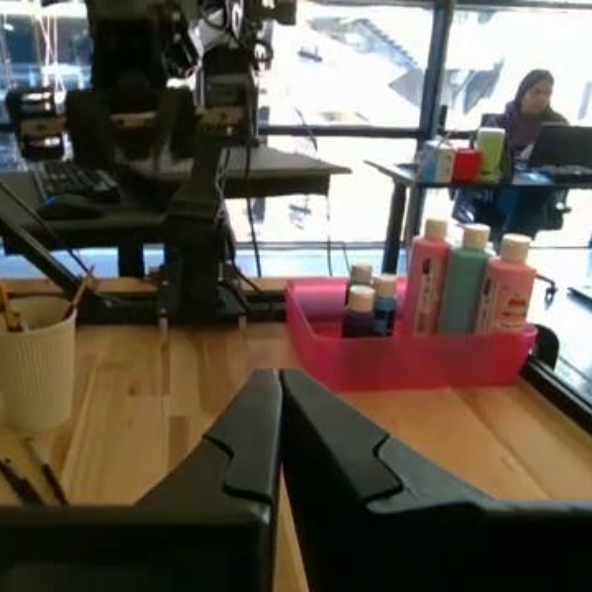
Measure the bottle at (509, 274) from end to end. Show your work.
Actual size ~ 10.5 cm
Edge pixels: (498, 333), (518, 235)
Apparent size = sqrt((518 - 498)**2 + (333 - 235)**2) = 100 px
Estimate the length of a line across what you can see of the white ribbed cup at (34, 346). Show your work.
Actual size ~ 12.5 cm
Edge pixels: (20, 298), (58, 425)
Apparent size = sqrt((58 - 20)**2 + (425 - 298)**2) = 133 px
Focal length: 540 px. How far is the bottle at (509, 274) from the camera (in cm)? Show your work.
Distance from the camera = focal length * actual size / apparent size = 540 * 10.5 / 100 = 56.7 cm
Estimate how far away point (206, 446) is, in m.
0.07
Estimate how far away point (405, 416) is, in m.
0.53
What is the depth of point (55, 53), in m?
3.27
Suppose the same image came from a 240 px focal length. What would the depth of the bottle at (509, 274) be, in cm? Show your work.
Distance from the camera = focal length * actual size / apparent size = 240 * 10.5 / 100 = 25.2 cm
